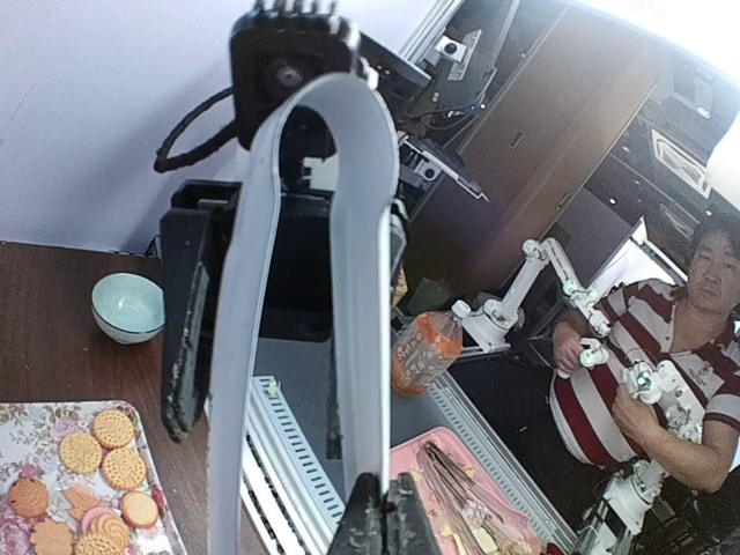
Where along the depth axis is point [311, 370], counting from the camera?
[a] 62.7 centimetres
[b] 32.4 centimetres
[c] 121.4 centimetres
[a]
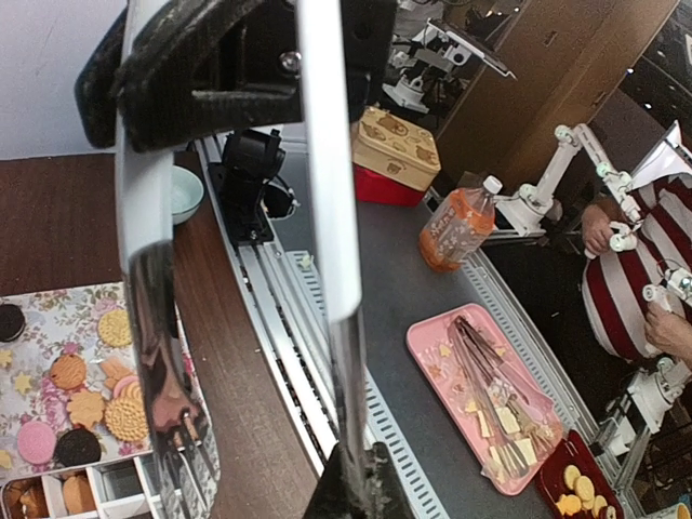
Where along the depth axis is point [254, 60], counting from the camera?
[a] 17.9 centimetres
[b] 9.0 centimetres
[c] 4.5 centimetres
[b]
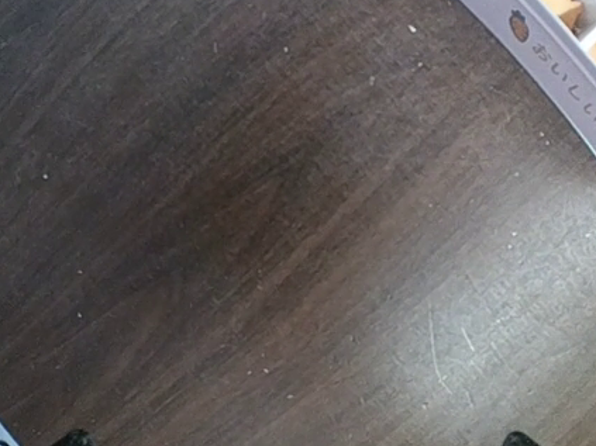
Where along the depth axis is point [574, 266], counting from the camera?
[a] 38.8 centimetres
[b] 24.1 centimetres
[b]
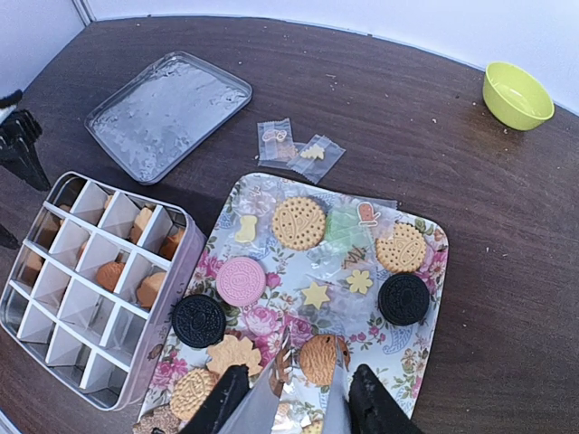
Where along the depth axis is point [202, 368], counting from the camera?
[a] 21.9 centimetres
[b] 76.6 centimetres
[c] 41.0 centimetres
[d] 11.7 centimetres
[a]
